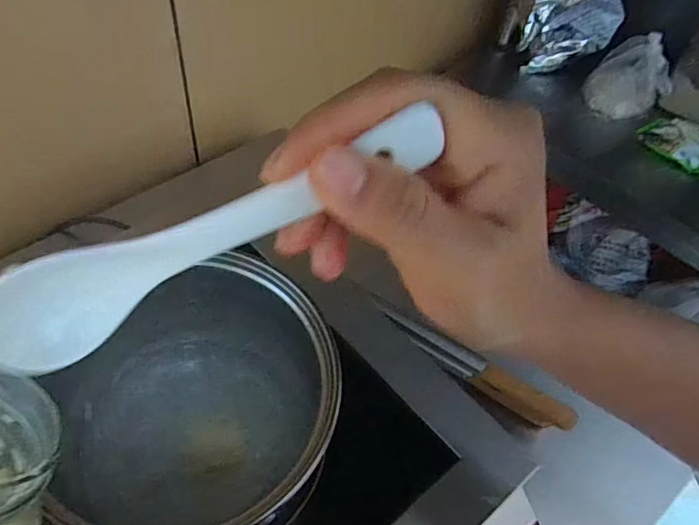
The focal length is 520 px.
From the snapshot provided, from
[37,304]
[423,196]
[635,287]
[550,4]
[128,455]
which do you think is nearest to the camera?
[423,196]

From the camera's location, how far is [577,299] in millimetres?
201

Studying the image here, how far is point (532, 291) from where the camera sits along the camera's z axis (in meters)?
0.179

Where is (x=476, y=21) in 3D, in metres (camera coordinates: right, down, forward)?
(0.270, -0.523, 1.241)

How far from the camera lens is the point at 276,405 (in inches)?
16.25

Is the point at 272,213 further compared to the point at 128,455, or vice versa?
the point at 128,455

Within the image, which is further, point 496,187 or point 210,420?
point 210,420

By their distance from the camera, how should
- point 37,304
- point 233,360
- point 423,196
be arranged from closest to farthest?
1. point 423,196
2. point 37,304
3. point 233,360

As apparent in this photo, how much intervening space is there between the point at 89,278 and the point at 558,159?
127.1cm

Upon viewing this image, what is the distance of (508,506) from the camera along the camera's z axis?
0.476 metres

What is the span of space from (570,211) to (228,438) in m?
1.153

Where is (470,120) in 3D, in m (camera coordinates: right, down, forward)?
(0.032, -0.038, 0.153)

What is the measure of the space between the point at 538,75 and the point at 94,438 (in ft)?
3.850

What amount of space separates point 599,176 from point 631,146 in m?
0.106

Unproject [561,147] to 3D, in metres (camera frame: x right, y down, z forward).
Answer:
(0.472, -0.253, 1.272)

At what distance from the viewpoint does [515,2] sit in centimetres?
117.8

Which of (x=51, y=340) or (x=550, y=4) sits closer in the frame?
(x=51, y=340)

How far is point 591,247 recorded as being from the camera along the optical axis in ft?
4.681

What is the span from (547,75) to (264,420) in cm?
109.3

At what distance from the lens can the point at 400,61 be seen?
1.373 metres

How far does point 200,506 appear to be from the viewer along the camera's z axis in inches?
14.32

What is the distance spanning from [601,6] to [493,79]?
0.777ft

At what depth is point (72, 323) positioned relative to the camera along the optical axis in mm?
178
